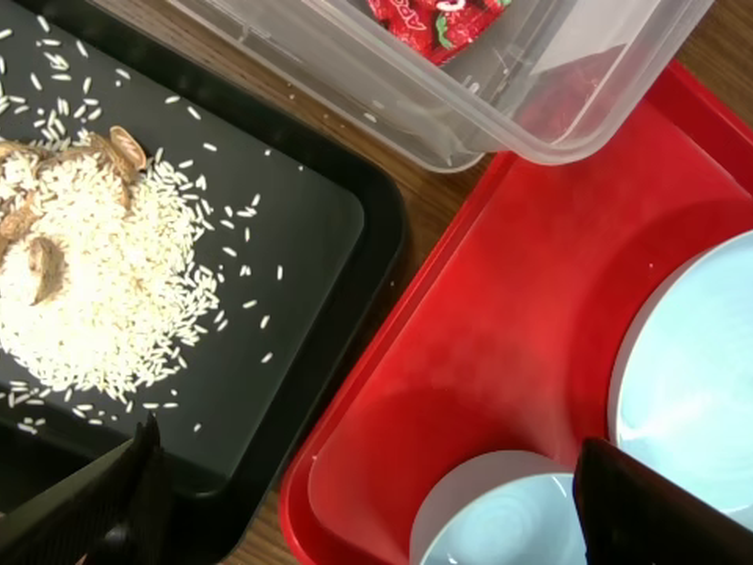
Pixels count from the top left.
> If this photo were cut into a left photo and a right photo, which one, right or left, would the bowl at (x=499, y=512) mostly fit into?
right
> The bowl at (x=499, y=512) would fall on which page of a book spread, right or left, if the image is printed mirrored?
left
